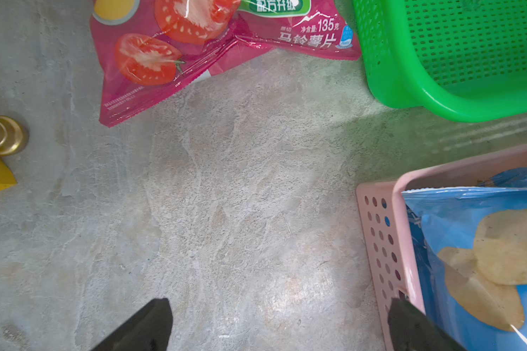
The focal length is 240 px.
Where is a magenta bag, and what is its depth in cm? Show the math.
Position in the image: (185, 18)
Edges: (93, 39), (338, 14)
Size in pixels = √((338 − 93)² + (39 − 14)²) = 246 px
Actual size ≈ 16.4 cm
Depth = focal length × actual size ÷ size in pixels = 240 × 16.4 ÷ 246 = 16.0 cm
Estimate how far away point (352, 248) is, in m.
0.25
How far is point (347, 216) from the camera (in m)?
0.25
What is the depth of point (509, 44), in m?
0.30
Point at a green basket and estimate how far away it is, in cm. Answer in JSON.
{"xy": [496, 34], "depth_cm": 29.2}
